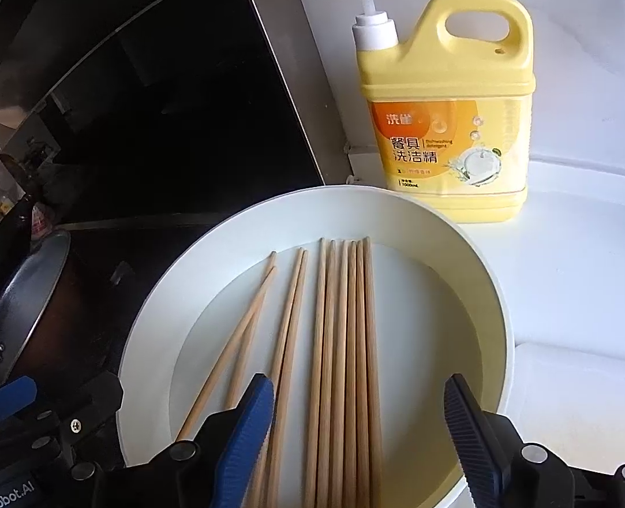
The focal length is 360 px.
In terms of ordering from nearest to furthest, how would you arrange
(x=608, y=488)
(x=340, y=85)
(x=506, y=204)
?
1. (x=608, y=488)
2. (x=506, y=204)
3. (x=340, y=85)

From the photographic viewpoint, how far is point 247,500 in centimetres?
20.1

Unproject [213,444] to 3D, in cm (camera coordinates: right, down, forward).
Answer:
(-2.6, 4.7, 7.8)

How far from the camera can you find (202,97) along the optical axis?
0.33 m

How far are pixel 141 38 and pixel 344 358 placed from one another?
367 mm

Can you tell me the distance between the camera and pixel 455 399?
93mm

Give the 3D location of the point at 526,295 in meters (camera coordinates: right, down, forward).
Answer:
(0.177, 0.031, 0.257)

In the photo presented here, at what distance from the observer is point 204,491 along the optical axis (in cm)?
6.3

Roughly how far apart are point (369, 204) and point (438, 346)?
12.8cm

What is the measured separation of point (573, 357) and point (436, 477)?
0.13m

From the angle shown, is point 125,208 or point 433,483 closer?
point 433,483

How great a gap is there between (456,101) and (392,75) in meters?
0.05

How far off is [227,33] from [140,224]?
0.40 meters

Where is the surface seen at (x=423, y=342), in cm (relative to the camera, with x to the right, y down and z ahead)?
(7.9, 6.2, 24.0)

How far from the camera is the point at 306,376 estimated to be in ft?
0.83

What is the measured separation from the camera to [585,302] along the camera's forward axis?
0.754 ft

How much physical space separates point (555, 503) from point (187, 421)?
0.27m

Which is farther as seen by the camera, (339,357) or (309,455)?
(339,357)

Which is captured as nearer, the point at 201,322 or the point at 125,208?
the point at 201,322

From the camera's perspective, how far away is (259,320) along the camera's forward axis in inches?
11.99

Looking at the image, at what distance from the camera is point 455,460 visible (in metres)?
0.18

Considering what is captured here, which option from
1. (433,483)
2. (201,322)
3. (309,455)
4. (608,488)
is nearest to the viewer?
(608,488)

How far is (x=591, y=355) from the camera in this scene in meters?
0.19
